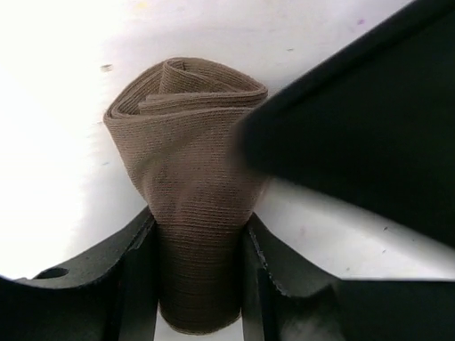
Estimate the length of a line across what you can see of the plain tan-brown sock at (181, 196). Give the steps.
Actual size ≈ 10.3 cm
Opposite edges: (176, 329), (187, 58)
Size in pixels = √((187 − 176)² + (329 − 58)²) = 271 px
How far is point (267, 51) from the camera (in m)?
0.162
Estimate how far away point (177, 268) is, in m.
0.116
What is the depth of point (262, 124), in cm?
7.5
